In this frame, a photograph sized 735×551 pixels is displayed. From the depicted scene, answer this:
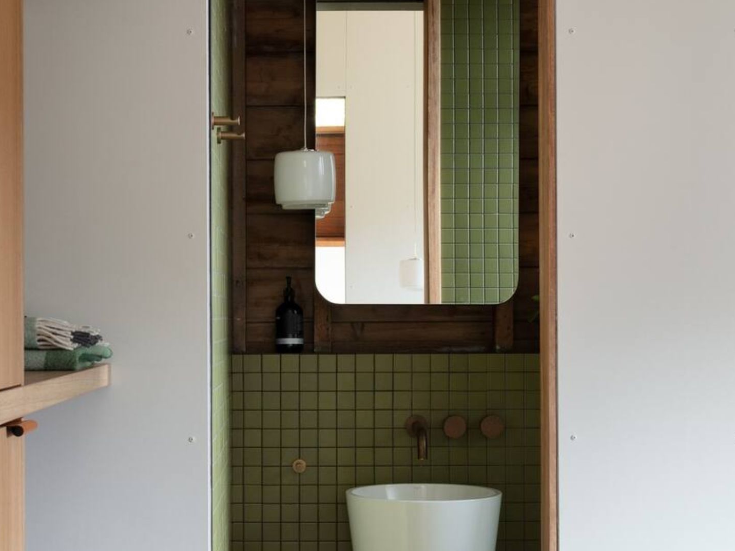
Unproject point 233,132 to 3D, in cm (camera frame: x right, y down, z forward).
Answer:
(-37, -40, 274)

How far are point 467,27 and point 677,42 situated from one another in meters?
0.71

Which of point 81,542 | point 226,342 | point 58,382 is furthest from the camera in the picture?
point 226,342

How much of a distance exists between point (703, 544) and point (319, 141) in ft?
4.65

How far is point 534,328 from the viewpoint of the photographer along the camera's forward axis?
9.25 feet

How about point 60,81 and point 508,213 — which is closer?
point 60,81

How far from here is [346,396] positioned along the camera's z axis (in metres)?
2.77

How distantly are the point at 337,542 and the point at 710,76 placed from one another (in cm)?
156

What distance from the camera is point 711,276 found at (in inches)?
88.9

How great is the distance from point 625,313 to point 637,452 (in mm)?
311

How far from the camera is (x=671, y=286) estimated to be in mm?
2252

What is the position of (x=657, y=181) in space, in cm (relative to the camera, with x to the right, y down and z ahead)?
(65, -21, 225)

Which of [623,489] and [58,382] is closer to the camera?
[58,382]

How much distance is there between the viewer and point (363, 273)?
2.76 metres

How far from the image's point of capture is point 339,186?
2.77 m

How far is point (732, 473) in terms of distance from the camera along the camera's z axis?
7.34ft

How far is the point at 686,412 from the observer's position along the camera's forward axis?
2236 mm

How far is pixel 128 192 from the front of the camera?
2150 mm

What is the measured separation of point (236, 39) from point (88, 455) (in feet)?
4.06

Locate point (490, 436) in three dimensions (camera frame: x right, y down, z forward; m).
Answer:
(0.34, 0.44, 2.74)

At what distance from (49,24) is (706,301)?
1581 mm

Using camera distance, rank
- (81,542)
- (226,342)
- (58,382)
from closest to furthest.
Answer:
1. (58,382)
2. (81,542)
3. (226,342)

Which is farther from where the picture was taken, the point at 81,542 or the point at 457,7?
the point at 457,7
